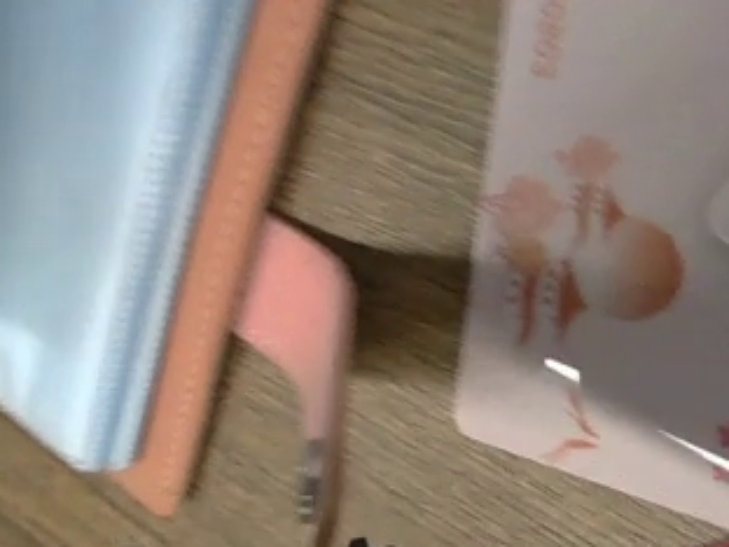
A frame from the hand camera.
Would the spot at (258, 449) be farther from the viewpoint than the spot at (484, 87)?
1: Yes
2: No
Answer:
1: Yes
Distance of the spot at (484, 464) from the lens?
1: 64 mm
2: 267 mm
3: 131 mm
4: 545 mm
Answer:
3: 131 mm
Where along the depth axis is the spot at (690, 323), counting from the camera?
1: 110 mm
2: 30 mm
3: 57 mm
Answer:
1: 110 mm
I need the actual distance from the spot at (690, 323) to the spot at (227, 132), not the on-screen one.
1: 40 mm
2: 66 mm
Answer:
2: 66 mm
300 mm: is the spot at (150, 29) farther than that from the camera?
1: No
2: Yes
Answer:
1: No
